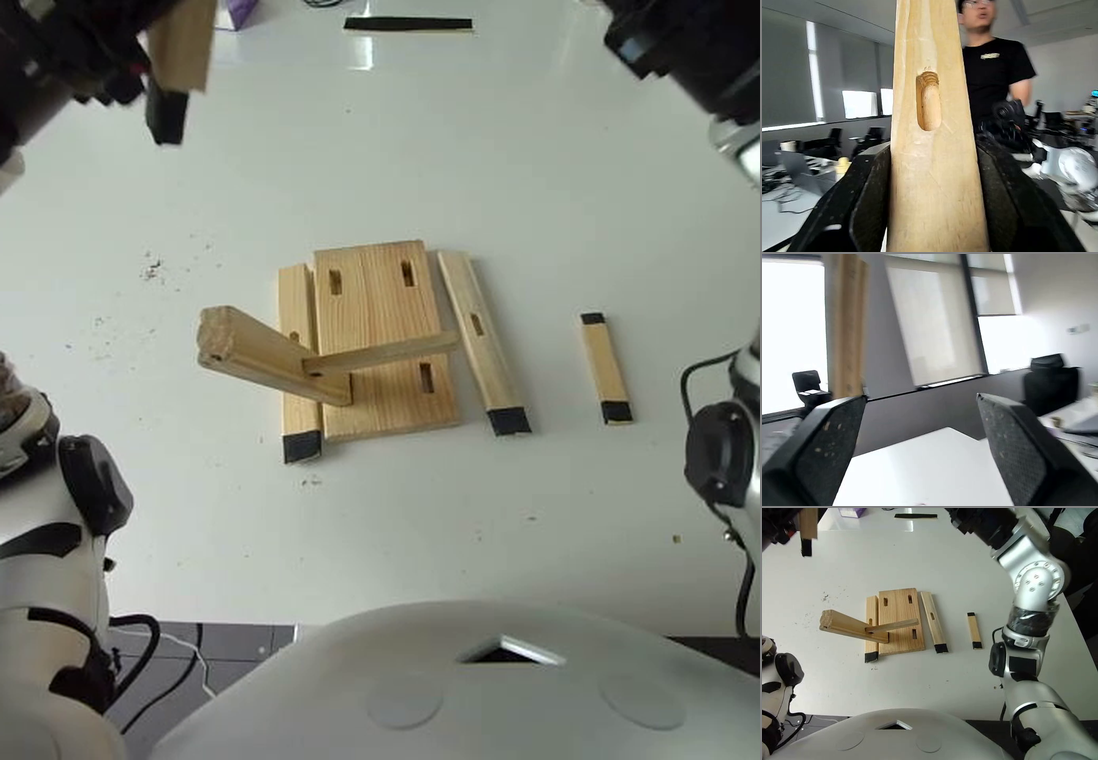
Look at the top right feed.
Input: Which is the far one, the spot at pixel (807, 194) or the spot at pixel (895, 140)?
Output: The spot at pixel (807, 194)
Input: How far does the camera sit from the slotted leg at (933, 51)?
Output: 9.9 cm
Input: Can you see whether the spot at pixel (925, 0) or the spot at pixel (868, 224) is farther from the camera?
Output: The spot at pixel (925, 0)
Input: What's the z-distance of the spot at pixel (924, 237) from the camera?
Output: 6.7 cm
